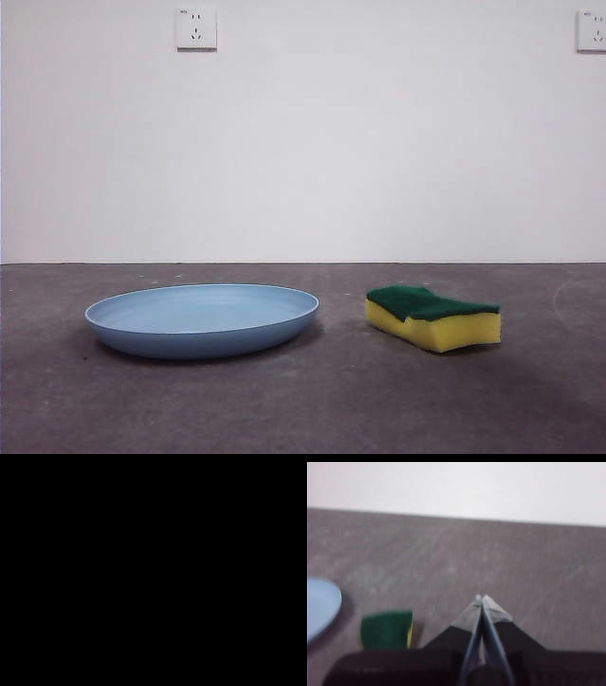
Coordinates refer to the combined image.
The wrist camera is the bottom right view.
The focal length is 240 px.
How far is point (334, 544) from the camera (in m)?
0.626
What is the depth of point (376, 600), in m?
0.429
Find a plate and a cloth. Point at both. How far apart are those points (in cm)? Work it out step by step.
Plate: at (320, 606), depth ≈ 40.0 cm
Cloth: at (388, 630), depth ≈ 32.3 cm
Offset across the image ≈ 14.2 cm
Depth offset = 40.0 - 32.3 = 7.7 cm
Distance = √(offset across the image² + depth offset²) = √(14.2² + 7.7²) = 16.2 cm
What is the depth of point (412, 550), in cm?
60.2
